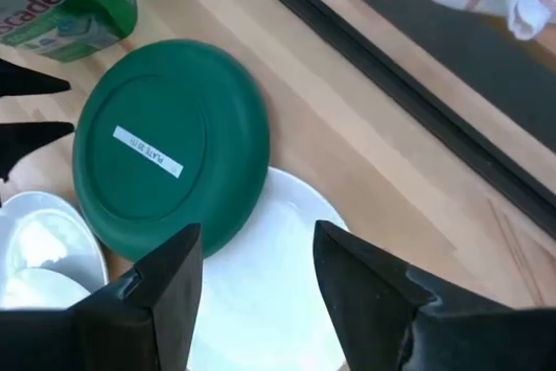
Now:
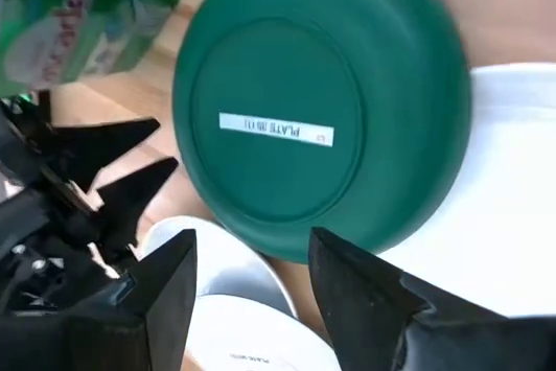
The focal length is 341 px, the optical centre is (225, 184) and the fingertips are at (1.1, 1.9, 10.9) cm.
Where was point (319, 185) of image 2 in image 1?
[160, 201]
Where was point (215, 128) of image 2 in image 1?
[109, 134]
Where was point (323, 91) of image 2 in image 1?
[186, 141]
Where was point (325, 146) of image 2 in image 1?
[174, 176]
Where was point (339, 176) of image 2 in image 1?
[175, 199]
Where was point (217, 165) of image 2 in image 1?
[98, 162]
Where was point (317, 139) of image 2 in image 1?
[171, 170]
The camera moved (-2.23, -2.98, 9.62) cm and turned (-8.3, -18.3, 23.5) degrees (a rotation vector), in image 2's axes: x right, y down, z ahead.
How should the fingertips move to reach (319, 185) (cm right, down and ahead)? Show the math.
Match in image 1: (160, 201)
Lens distortion: small
With the camera's turn undone = (160, 201) rotated by (8.3, 18.3, -23.5) degrees = (269, 155)
Disparity in x = 269 - 319 = -50 px
Pixels from centre = 269 - 225 = 44 px
Depth = (focal length * move right - pixels from centre * move ahead) / disparity = (341 * (-2.23) - 44 * 9.62) / (-50) = (-760.43 - 423.28) / (-50) = -1183.71 / (-50) = 23.7 cm
Right of the camera = (x - centre x) * depth / focal length = (319 - 225) * 23.7 / 341 = 6.5 cm
Down from the camera = (y - centre y) * depth / focal length = (185 - 184) * 23.7 / 341 = 0.1 cm
Offset = (right, down, depth) - fingertips = (6.5, 0.1, 23.7) - (1.1, 1.9, 10.9) = (5.4, -1.8, 12.8) cm
If I closed now, would that point be between the fingertips? no
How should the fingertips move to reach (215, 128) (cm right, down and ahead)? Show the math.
Match in image 1: (109, 134)
Lens distortion: small, but the parallax is too slight for a reliable depth
Depth ≈ 28.7 cm
Right of the camera = (x - centre x) * depth / focal length = (215 - 225) * 28.7 / 341 = -0.8 cm
Down from the camera = (y - centre y) * depth / focal length = (128 - 184) * 28.7 / 341 = -4.7 cm
Offset = (right, down, depth) - fingertips = (-0.8, -4.7, 28.7) - (1.1, 1.9, 10.9) = (-1.9, -6.6, 17.8) cm
If I closed now, would that point be between the fingertips? no
